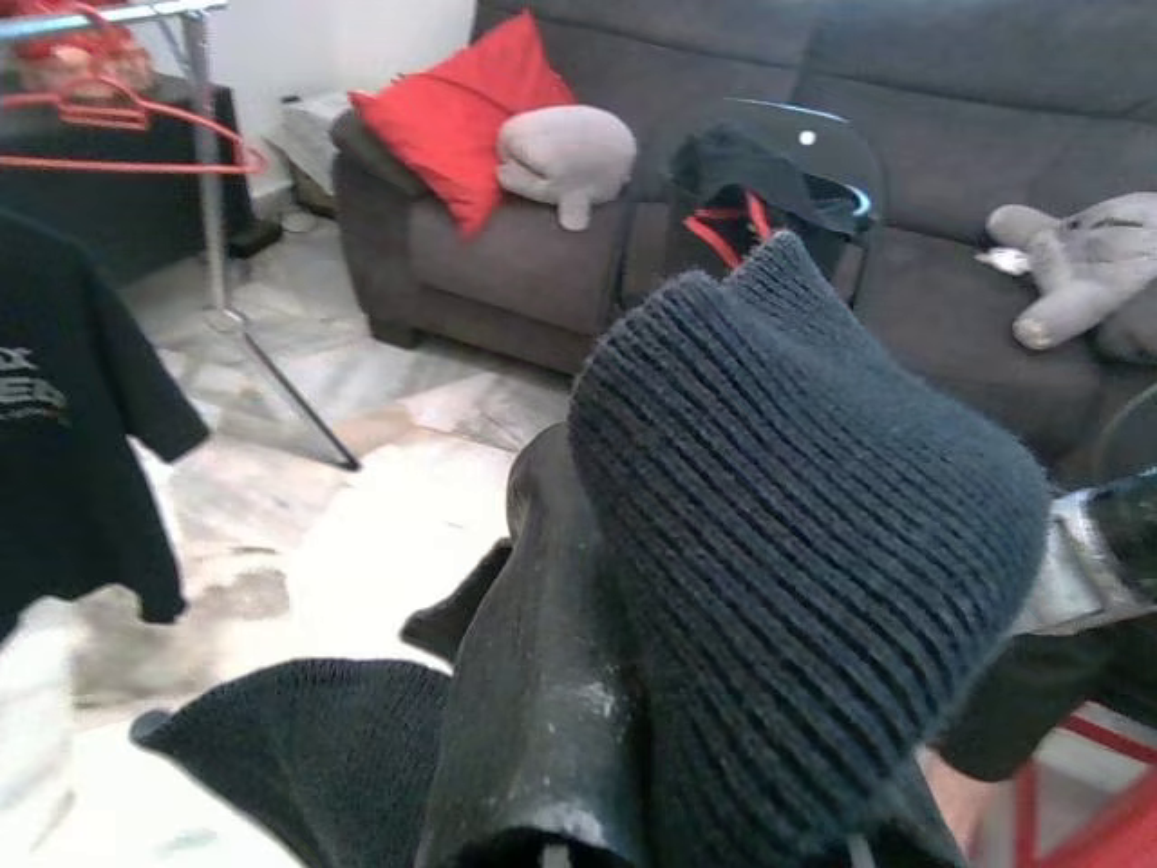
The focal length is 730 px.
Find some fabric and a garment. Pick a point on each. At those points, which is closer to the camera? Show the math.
Fabric: at (765, 622), depth ~ 7.0 cm
Garment: at (85, 384), depth ~ 75.6 cm
Depths: 7.0 < 75.6
Closer: fabric
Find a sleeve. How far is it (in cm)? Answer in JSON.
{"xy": [163, 420], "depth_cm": 81.0}
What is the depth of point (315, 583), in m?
1.126
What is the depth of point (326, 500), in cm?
125.8
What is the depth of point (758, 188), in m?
0.783
